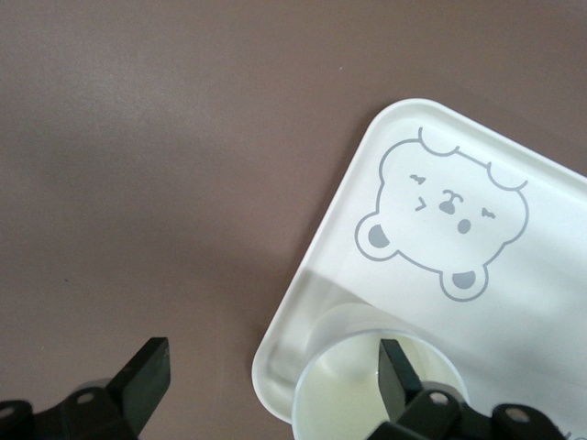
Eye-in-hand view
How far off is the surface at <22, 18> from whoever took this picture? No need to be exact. about 230 mm
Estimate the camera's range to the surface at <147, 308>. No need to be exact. about 237 mm
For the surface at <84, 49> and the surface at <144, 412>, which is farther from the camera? the surface at <84, 49>
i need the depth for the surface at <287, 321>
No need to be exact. about 231 mm
